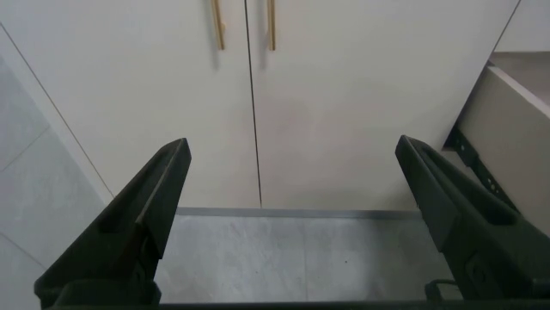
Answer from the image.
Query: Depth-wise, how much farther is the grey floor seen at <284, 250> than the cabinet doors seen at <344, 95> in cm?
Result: roughly 26.9 cm
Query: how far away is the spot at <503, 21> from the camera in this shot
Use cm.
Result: roughly 42.2 cm
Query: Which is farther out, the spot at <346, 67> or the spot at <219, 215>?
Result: the spot at <219, 215>
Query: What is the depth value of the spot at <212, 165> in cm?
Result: roughly 65.0 cm
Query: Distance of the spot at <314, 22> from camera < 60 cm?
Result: yes
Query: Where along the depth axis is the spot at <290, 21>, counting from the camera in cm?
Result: roughly 42.9 cm
